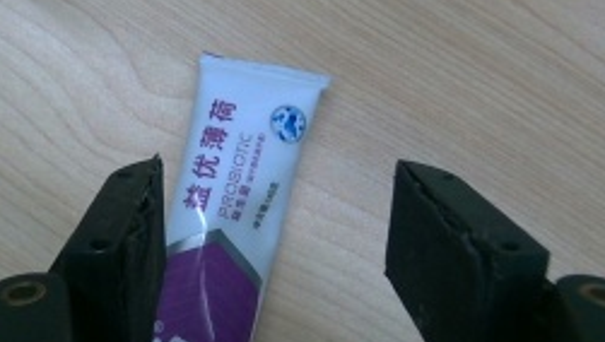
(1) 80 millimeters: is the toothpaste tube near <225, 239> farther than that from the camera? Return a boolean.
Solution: True
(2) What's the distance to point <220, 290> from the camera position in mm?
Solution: 159
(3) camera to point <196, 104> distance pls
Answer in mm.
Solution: 174
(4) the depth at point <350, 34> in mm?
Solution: 197
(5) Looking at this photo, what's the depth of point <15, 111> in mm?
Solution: 175
